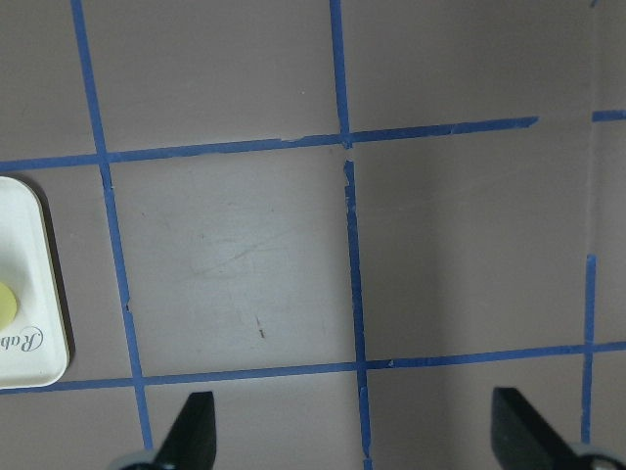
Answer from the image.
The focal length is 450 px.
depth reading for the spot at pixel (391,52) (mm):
425
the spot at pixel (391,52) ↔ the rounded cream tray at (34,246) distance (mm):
402
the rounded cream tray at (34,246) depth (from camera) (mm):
459
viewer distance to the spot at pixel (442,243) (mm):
460
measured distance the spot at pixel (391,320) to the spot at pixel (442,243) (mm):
96
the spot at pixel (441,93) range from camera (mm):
432
